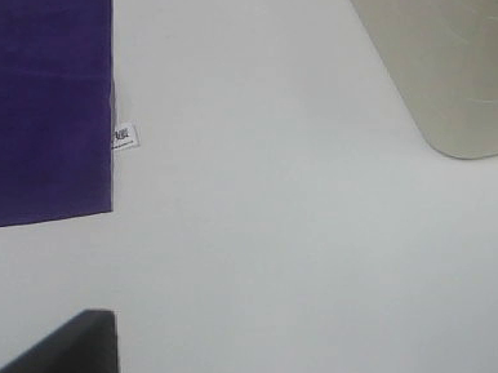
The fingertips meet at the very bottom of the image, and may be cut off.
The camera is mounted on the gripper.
Give me the range from the camera to the tag at (127, 134). Roughly is fine.
0.47m

Is the target, the tag at (127, 134), left or right of where the fingers are?
left

